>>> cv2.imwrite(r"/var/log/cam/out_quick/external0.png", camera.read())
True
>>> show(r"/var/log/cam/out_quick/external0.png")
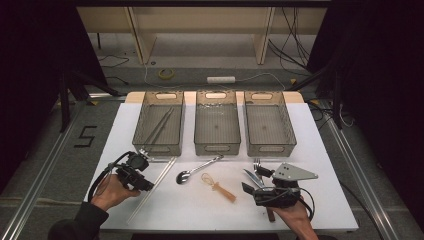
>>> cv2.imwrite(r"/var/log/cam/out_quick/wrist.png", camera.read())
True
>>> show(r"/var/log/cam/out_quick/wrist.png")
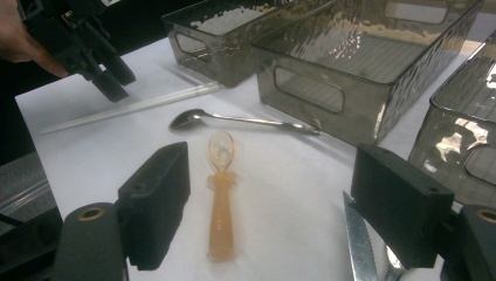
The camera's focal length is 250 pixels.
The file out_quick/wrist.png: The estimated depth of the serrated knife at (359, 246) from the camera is 7 in.
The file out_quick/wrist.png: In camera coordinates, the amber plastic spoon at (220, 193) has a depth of 9 in.
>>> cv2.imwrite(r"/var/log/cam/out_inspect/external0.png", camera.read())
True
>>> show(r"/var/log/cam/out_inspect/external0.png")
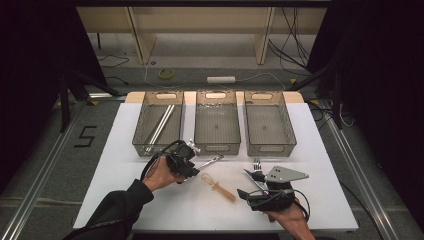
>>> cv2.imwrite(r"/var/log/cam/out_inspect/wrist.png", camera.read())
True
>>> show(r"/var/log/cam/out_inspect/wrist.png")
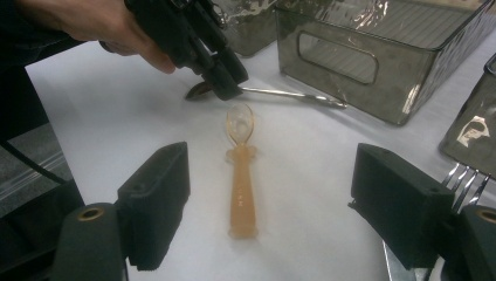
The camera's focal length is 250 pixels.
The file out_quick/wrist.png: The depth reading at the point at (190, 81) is 15 in.
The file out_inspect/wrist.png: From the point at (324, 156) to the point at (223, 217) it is 4 in.
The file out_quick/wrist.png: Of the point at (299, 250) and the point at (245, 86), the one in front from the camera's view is the point at (299, 250).
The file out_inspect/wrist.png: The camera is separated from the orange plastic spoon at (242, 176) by 8 in.
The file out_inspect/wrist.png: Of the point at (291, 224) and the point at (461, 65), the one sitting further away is the point at (461, 65).
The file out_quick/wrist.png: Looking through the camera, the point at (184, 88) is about 15 in away.
